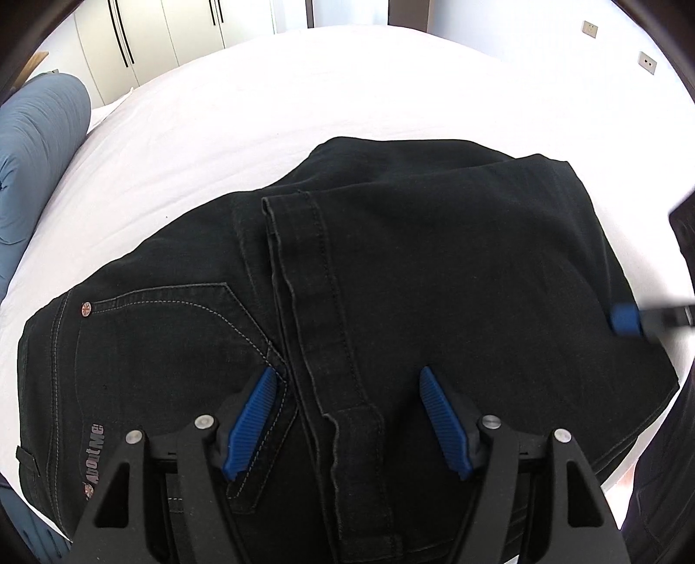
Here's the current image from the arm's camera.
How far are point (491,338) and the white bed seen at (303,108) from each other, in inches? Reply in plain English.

Straight line: 10.4 inches.

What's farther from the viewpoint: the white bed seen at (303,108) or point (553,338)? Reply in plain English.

My answer is the white bed seen at (303,108).

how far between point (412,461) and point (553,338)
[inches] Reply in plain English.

Somewhere around 4.1 inches.

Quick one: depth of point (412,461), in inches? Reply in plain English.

Its depth is about 3.9 inches.

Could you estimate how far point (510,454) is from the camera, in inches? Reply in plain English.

Point (510,454) sits about 2.1 inches away.

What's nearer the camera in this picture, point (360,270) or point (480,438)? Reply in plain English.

Point (480,438), it seems.

